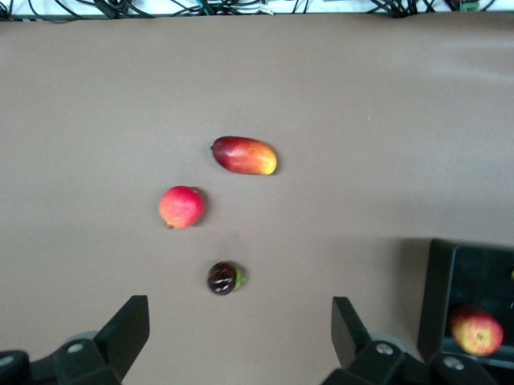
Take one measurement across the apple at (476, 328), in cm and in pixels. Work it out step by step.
Actual span ≈ 7.3 cm
Opposite edges: (459, 346), (490, 315)
Apparent span = sqrt((490 - 459)^2 + (346 - 315)^2) = 44 px
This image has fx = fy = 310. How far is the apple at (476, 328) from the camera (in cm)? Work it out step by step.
Depth = focal length * actual span / apparent span = 310 * 7.3 / 44 = 51.4 cm
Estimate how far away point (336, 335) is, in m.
0.142
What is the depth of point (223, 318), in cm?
63.0
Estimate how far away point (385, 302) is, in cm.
58.8
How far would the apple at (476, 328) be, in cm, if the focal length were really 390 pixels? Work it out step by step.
Depth = focal length * actual span / apparent span = 390 * 7.3 / 44 = 64.7 cm
